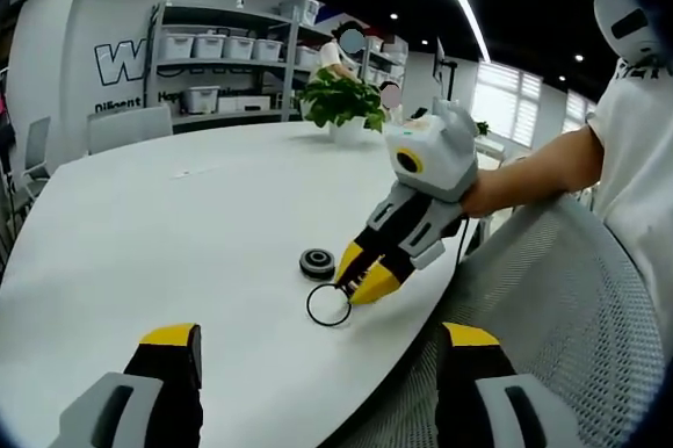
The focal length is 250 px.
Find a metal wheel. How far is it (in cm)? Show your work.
Pixel: (318, 262)
Edges: (316, 248), (316, 279)
Size in pixels = 279 - 248 = 31 px
True size ≈ 3.8 cm
Depth = focal length * true size / size in pixels = 250 * 3.8 / 31 = 30.6 cm
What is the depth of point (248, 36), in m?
2.259
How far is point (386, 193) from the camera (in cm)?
56.0
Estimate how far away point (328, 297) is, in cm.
26.4
